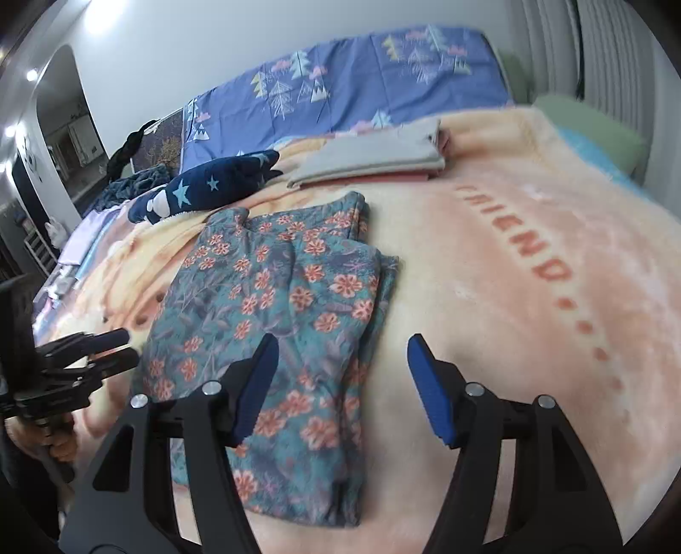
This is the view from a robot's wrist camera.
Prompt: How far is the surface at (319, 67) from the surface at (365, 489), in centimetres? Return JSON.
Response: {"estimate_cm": 123.1}

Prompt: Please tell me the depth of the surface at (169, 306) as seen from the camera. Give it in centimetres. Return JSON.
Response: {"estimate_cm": 21.3}

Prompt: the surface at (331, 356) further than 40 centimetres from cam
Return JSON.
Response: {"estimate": false}

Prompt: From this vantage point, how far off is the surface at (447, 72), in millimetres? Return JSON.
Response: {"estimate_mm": 764}

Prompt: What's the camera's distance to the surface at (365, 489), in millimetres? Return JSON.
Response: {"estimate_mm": 107}

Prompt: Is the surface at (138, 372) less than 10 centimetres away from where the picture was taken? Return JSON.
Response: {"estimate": false}

